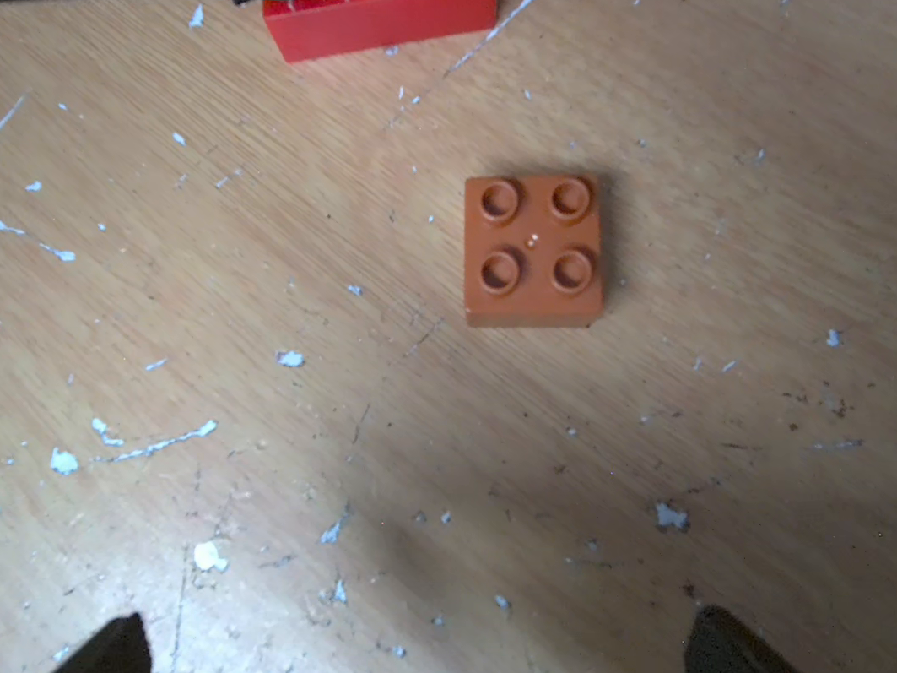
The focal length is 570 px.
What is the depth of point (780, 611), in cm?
13.1
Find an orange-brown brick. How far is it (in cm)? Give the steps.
Location: (531, 217)
Opposite edges: (464, 251), (600, 251)
Span in pixels = 600 - 464 = 136 px
Real span ≈ 3.1 cm
Depth = focal length × real span / span in pixels = 570 × 3.1 / 136 = 13.0 cm
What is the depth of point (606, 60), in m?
0.160
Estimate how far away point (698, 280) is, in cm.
14.6
